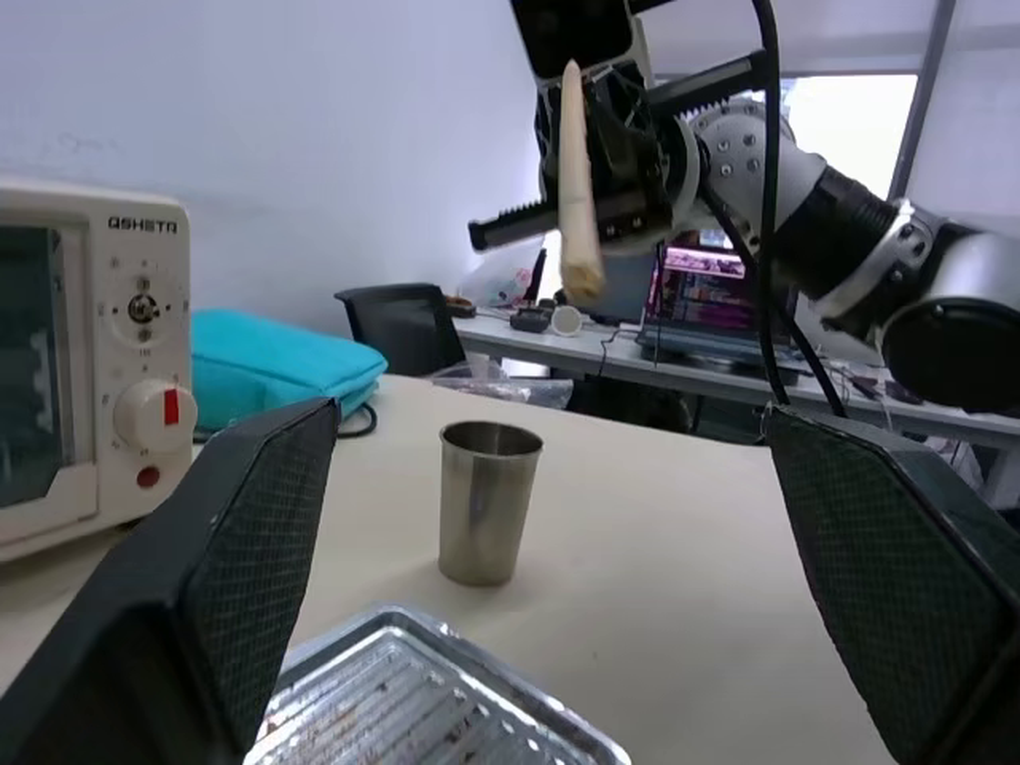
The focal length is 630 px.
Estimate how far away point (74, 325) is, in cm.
32.0
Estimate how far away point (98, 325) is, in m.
0.329
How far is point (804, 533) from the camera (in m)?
0.090
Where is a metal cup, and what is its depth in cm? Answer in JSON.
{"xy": [490, 458], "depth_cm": 35.9}
